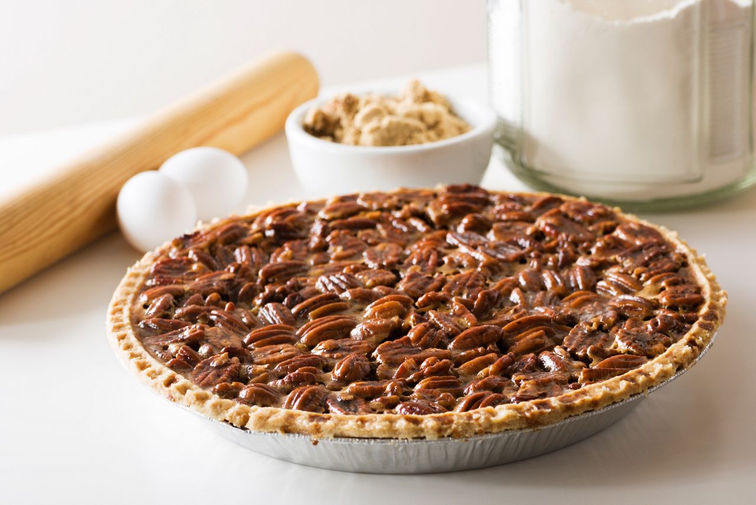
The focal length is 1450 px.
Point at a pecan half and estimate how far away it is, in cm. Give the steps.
Position in the image: (326, 329)
Opposite edges: (297, 335), (356, 321)
Size in the image = √((356 − 297)² + (335 − 321)²) = 61 px
Actual size ≈ 2.4 cm
Distance = focal length × actual size / size in the image = 1450 × 2.4 / 61 = 57.0 cm
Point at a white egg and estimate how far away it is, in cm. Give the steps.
Position in the image: (209, 180)
Opposite edges: (173, 155), (240, 200)
Size in the image = √((240 − 173)² + (200 − 155)²) = 81 px
Actual size ≈ 4.3 cm
Distance = focal length × actual size / size in the image = 1450 × 4.3 / 81 = 77.0 cm
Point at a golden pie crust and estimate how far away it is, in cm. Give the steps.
Position in the image: (415, 423)
Opposite edges: (129, 369), (691, 364)
Size in the image = √((691 − 129)² + (369 − 364)²) = 562 px
Actual size ≈ 20.5 cm
Distance = focal length × actual size / size in the image = 1450 × 20.5 / 562 = 52.9 cm
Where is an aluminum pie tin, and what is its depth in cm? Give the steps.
Position in the image: (432, 448)
Opposite edges: (213, 429), (701, 357)
Size in the image = √((701 − 213)² + (429 − 357)²) = 493 px
Actual size ≈ 18.1 cm
Distance = focal length × actual size / size in the image = 1450 × 18.1 / 493 = 53.2 cm
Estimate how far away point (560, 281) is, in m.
0.61
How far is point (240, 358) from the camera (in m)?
0.57
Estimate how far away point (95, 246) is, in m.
0.76
